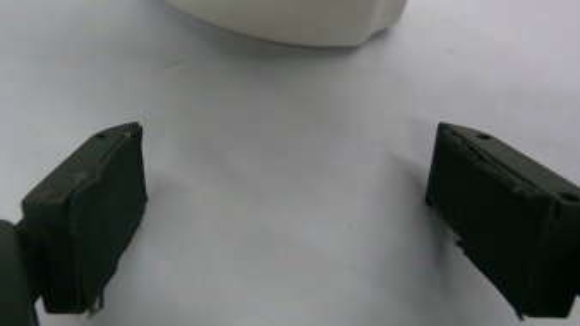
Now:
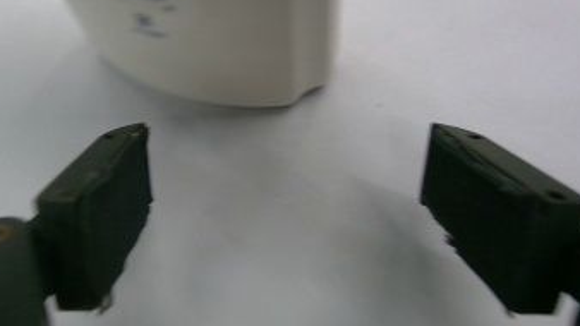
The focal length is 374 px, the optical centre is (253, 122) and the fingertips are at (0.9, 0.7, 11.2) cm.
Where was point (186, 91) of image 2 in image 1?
[242, 26]
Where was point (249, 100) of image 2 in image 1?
[315, 36]
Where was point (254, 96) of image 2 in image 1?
[322, 32]
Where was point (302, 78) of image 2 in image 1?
[379, 16]
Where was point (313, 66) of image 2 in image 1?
[392, 3]
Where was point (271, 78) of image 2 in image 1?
[346, 15]
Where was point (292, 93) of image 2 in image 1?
[364, 30]
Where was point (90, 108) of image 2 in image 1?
[125, 45]
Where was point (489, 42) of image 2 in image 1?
out of view
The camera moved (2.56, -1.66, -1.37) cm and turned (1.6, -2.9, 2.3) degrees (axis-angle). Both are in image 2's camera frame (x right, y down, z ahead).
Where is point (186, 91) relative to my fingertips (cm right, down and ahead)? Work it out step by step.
Same point in image 1: (242, 26)
Lens distortion: small
Corrected for the turn = (242, 26) rotated by (-1.6, 2.9, -2.3) degrees = (257, 37)
Shift in x = 257 − 186 = 71 px
Pixels from centre = 257 − 253 = 4 px
Depth = (focal length × move right − pixels from centre × move ahead) / shift = (374 × 2.56 − 4 × (-1.37)) / 71 = (957.44 − (-5.48)) / 71 = 962.92 / 71 = 13.6 cm
Right of the camera = (x − centre x) × depth / focal length = (186 − 253) × 13.6 / 374 = -2.4 cm
Down from the camera = (y − centre y) × depth / focal length = (91 − 122) × 13.6 / 374 = -1.1 cm
From the fingertips = (right, down, depth) − fingertips = (-2.4, -1.1, 13.6) − (0.9, 0.7, 11.2) = (-3.3, -1.8, 2.4) cm
Between the fingers? no
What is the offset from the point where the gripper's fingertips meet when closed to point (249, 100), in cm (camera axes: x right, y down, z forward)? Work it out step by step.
Same point in image 1: (315, 36)
Lens distortion: small
Corrected for the turn = (315, 36) rotated by (-1.6, 2.9, -2.3) degrees = (331, 43)
Shift in x = 331 − 249 = 82 px
Pixels from centre = 331 − 253 = 78 px
Depth = (focal length × move right − pixels from centre × move ahead) / shift = (374 × 2.56 − 78 × (-1.37)) / 82 = (957.44 − (-106.86)) / 82 = 1064.3 / 82 = 13.0 cm
Right of the camera = (x − centre x) × depth / focal length = (249 − 253) × 13.0 / 374 = -0.1 cm
Down from the camera = (y − centre y) × depth / focal length = (100 − 122) × 13.0 / 374 = -0.8 cm
From the fingertips = (right, down, depth) − fingertips = (-0.1, -0.8, 13.0) − (0.9, 0.7, 11.2) = (-1.0, -1.5, 1.8) cm
Between the fingers? no
